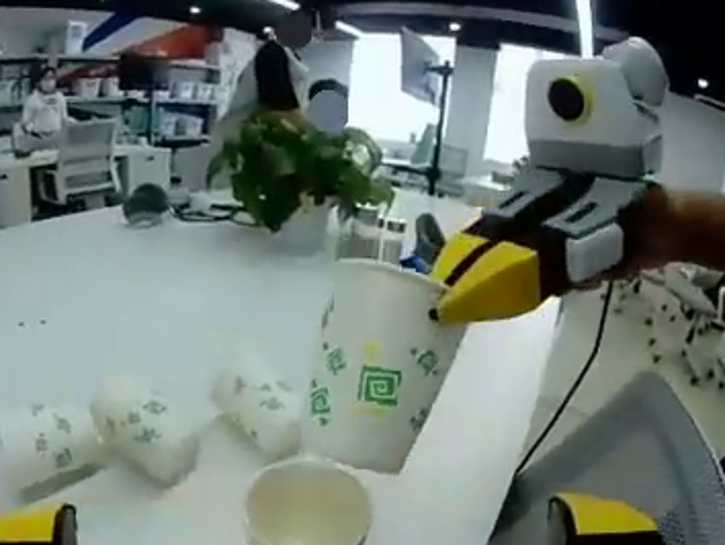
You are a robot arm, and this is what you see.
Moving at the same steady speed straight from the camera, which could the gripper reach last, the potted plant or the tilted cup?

the potted plant

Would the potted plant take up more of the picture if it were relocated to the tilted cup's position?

yes

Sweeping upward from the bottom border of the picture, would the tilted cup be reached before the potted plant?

yes

